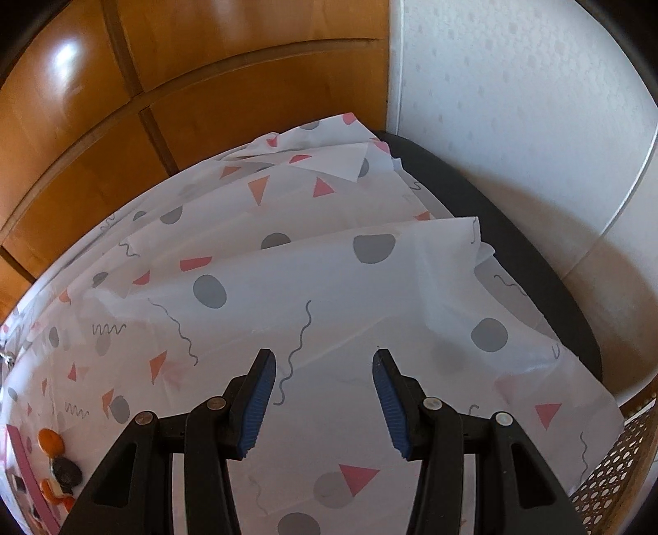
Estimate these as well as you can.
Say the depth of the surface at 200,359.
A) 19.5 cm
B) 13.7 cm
A
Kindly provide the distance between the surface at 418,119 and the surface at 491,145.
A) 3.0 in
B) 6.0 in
B
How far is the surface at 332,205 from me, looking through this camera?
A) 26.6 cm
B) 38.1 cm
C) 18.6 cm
A
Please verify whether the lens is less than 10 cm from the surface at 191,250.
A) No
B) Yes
A
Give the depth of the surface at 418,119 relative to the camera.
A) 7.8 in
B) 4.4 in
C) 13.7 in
C
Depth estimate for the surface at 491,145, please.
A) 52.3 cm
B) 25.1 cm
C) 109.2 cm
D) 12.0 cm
B
